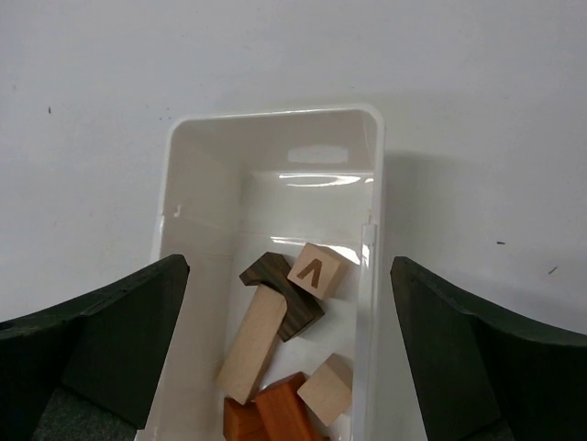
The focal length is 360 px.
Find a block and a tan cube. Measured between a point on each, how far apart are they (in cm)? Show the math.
Block: pixel (253, 346), depth ≈ 27.5 cm
Tan cube: pixel (318, 270), depth ≈ 25.2 cm
Difference across the image ≈ 7.9 cm
Depth difference = 27.5 - 25.2 = 2.3 cm
Distance = sqrt(difference across the image^2 + depth difference^2) = sqrt(7.9^2 + 2.3^2) = 8.2 cm
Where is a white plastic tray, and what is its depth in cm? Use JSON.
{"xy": [276, 181], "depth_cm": 30.9}
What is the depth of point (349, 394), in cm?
23.1
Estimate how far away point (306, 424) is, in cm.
24.1
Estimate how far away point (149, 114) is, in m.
0.365
